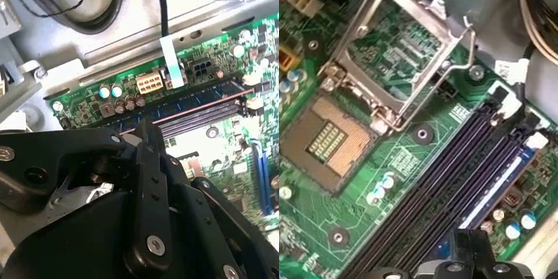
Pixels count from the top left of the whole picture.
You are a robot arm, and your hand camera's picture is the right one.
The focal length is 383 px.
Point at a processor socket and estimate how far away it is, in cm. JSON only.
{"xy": [330, 139], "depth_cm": 20.7}
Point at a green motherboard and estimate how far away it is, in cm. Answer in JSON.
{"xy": [375, 168], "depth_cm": 20.9}
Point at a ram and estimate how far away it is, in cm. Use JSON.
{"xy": [497, 180], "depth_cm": 19.8}
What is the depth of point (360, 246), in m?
0.21
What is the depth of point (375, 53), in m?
0.20
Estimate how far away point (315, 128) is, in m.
0.20
